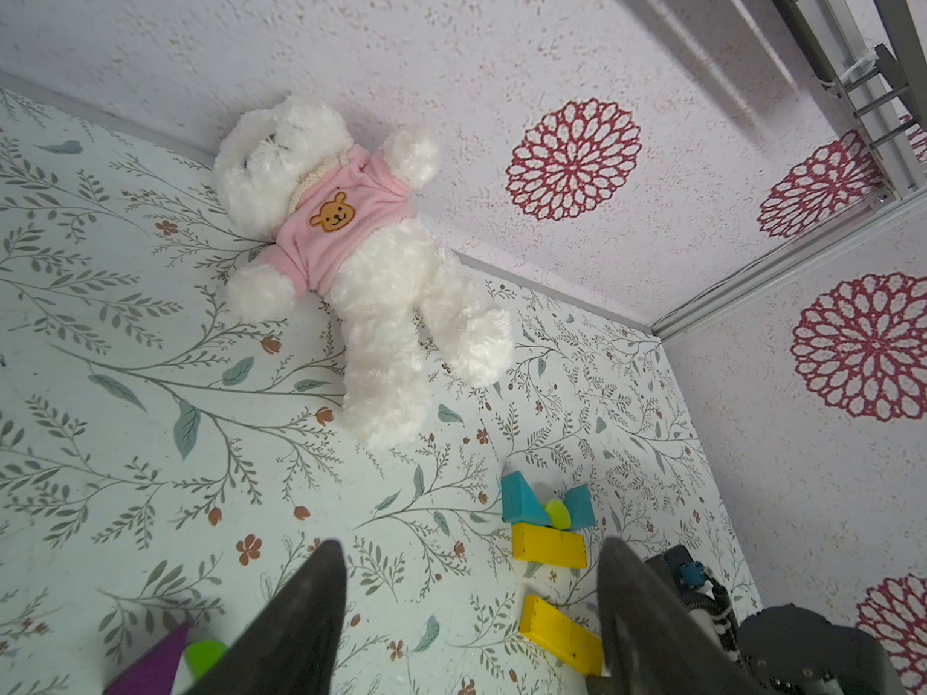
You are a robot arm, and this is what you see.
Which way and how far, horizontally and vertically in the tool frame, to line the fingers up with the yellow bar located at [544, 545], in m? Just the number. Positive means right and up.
(+0.064, -0.266)

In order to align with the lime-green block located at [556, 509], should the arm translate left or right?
right

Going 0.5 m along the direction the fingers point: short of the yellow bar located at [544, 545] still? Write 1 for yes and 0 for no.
0

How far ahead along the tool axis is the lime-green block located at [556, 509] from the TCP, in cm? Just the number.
22.8

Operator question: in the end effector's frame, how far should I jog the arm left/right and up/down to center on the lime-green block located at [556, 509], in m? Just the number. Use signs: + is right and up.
(+0.079, -0.252)

